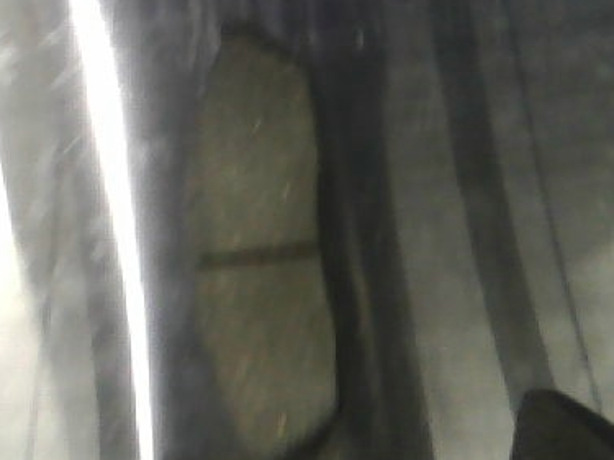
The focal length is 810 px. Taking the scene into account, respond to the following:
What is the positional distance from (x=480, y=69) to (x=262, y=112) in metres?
0.06

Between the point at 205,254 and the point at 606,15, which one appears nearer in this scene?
the point at 205,254

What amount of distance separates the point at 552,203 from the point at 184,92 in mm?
106

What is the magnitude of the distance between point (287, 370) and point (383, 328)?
3.0 cm

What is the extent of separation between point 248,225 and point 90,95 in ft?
0.21

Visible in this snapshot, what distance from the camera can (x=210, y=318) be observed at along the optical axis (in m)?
0.21

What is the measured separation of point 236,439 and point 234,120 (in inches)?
3.39

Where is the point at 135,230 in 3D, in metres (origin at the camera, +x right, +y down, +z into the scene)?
(-0.048, 0.000, 0.224)

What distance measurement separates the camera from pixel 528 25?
0.761 ft

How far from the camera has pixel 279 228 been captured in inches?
8.34

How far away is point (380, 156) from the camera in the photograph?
22.8 cm

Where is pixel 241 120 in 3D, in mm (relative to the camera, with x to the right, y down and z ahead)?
(-17, -29, 216)

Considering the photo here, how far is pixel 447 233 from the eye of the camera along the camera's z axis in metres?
0.23

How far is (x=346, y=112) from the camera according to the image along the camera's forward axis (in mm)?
229

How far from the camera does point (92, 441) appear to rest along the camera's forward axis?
218mm

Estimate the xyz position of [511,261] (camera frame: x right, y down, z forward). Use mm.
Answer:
(55, 8, 224)

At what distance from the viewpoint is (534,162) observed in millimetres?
227

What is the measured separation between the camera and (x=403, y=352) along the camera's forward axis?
0.22m

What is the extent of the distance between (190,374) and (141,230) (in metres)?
0.04
